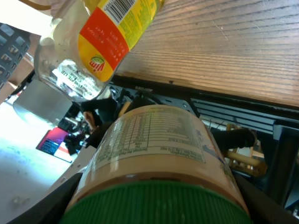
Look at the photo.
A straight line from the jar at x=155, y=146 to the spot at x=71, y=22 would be 11 centimetres long.
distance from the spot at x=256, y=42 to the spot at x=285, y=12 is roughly 4 centimetres
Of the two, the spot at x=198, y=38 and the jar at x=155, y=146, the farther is the spot at x=198, y=38.
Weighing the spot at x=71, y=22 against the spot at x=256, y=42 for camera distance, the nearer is the spot at x=71, y=22.
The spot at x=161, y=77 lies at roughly 36 centimetres from the camera.
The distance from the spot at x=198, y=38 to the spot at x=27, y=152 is 462 centimetres.
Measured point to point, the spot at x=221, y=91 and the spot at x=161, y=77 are 11 centimetres apart.
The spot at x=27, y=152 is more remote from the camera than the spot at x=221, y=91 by 376 centimetres.
